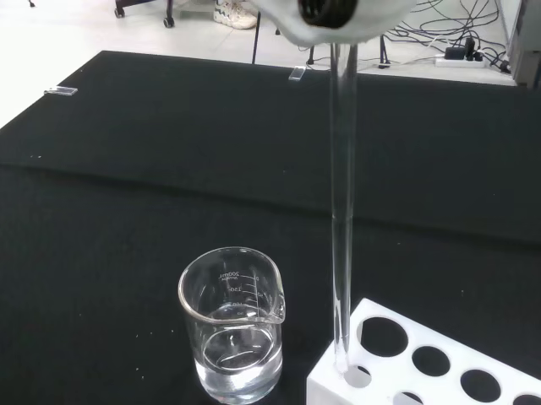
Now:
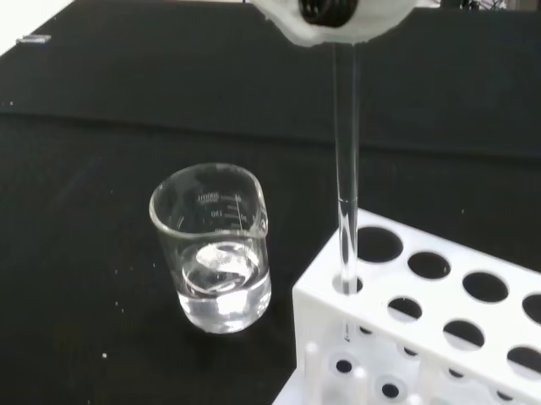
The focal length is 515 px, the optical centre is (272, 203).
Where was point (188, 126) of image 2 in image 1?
[206, 189]
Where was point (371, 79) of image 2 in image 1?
[379, 150]
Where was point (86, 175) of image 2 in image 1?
[110, 234]
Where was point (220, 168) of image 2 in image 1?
[243, 251]
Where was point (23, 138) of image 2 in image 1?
[50, 194]
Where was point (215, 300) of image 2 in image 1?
[231, 377]
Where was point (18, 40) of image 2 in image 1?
[46, 92]
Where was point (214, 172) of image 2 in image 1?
[237, 253]
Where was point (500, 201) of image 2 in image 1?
[497, 281]
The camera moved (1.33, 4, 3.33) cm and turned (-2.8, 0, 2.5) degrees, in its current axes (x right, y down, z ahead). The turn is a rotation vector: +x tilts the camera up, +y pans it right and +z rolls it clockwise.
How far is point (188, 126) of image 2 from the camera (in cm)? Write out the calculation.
In image 1: (206, 189)
Lens distortion: small
Without the rotation = (206, 189) rotated by (2.8, 0, -2.5) degrees = (205, 167)
Disparity in y = 167 − 126 = 41 px
Pixels from centre = 167 − 203 = -36 px
Depth = (focal length × move down − pixels from centre × move ahead) / disparity = (515 × 4 − (-36) × 3.33) / 41 = (2060 − (-119.88)) / 41 = 2179.88 / 41 = 53.2 cm
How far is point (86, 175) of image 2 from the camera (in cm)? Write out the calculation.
In image 1: (110, 234)
Lens distortion: small
Without the rotation = (110, 234) rotated by (2.8, 0, -2.5) degrees = (111, 216)
Disparity in y = 216 − 175 = 41 px
Pixels from centre = 216 − 203 = 13 px
Depth = (focal length × move down − pixels from centre × move ahead) / disparity = (515 × 4 − 13 × 3.33) / 41 = (2060 − 43.29) / 41 = 2016.71 / 41 = 49.2 cm
